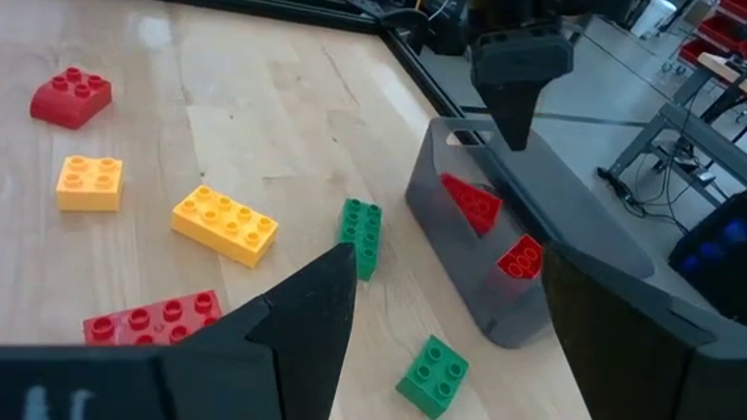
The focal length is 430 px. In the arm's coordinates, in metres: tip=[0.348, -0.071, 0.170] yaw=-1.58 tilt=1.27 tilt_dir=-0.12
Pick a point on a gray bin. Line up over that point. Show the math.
Gray bin: at (490, 302)
Going straight down, the gripper lands: below the picture
Gap right in the picture ~ 0.110 m
Gap up in the picture ~ 0.119 m
Picture right, in the arm's axes = (cos(yaw), sin(yaw)) = (cos(-1.58), sin(-1.58)) = (-0.009, -1.000)
Picture up, in the arm's axes = (-sin(yaw), cos(yaw)) = (1.000, -0.009)
Move = gap right * picture right + gap up * picture up = 0.110 * (-0.009, -1.000) + 0.119 * (1.000, -0.009) = (0.118, -0.111) m
Target = tip + move = (0.348, -0.071) + (0.118, -0.111) = (0.466, -0.182) m
Distance to move = sqrt(0.118**2 + (-0.111)**2) = 0.162 m
Lined up to begin with (within 0.02 m)? 0.162 >= 0.02, so no
